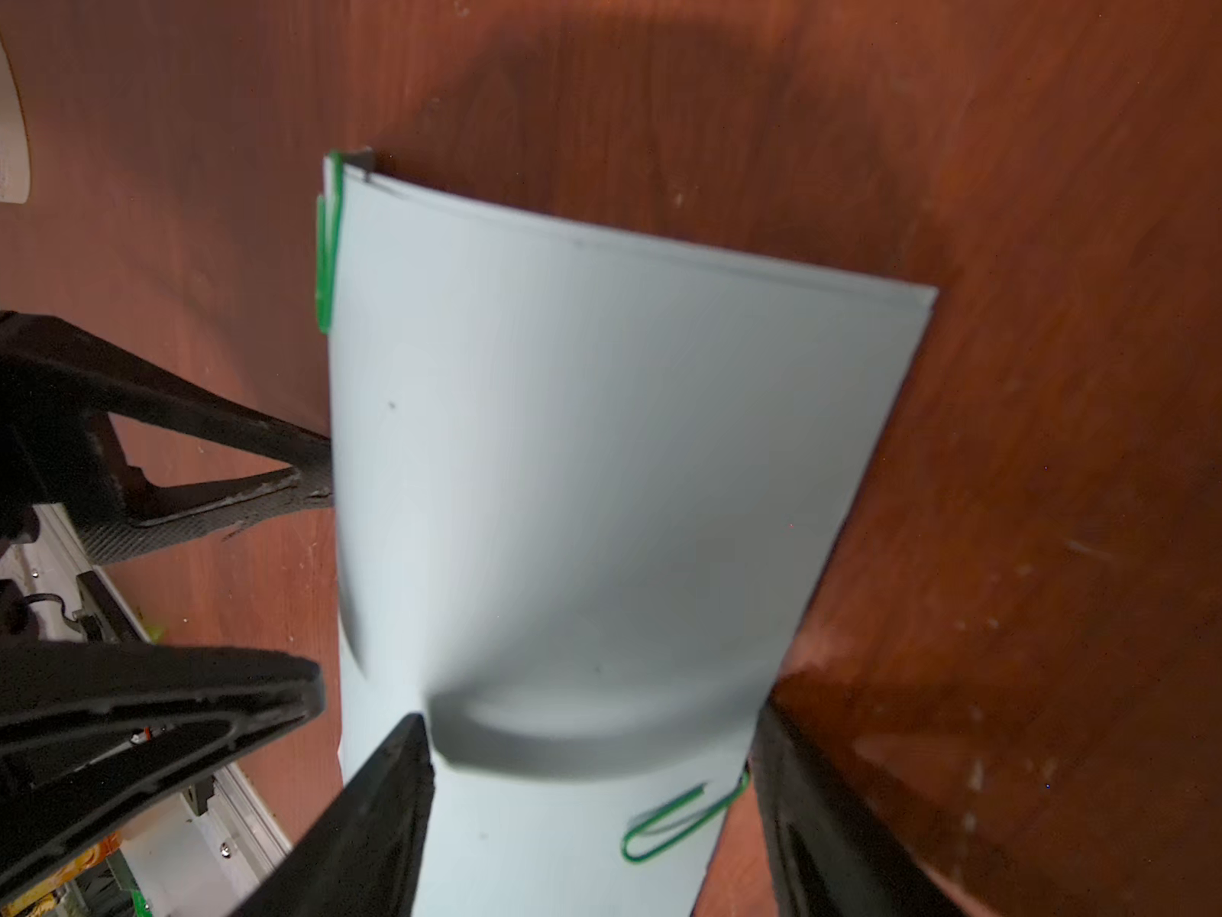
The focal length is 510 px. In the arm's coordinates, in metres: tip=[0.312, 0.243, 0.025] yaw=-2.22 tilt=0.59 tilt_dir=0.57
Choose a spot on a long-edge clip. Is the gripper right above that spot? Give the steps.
Long-edge clip: pixel (683, 823)
Where the gripper would land: (617, 720)
Error right in the picture ≈ 0.012 m
Error up in the picture ≈ -0.024 m
Picture right, in the arm's axes = (cos(yaw), sin(yaw)) = (cos(-2.22), sin(-2.22)) = (-0.605, -0.797)
Picture up, in the arm's axes = (-sin(yaw), cos(yaw)) = (0.797, -0.605)
Move = error right × picture right + error up × picture up = 0.012 × (-0.605, -0.797) + (-0.024) × (0.797, -0.605) = (-0.026, 0.005) m
Goal = tip + move = (0.312, 0.243) + (-0.026, 0.005) = (0.286, 0.248) m
Distance to move = √((-0.026)² + 0.005²) = 0.026 m
Lined up (within 0.02 m)? 0.026 ≥ 0.02, so no
